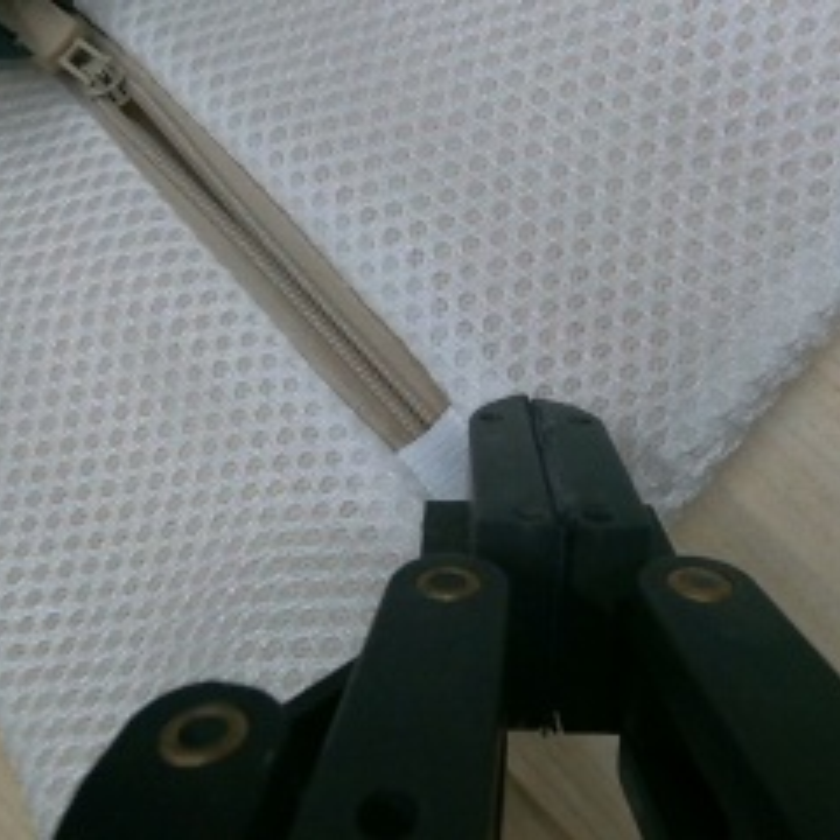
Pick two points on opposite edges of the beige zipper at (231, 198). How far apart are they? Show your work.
Real size: about 1.3 cm
Endpoints: (198, 229), (252, 180)
Apparent size = sqrt((252 - 198)^2 + (229 - 180)^2) = 73 px
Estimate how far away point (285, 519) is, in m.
0.102
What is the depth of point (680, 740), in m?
0.063
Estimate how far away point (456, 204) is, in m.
0.121
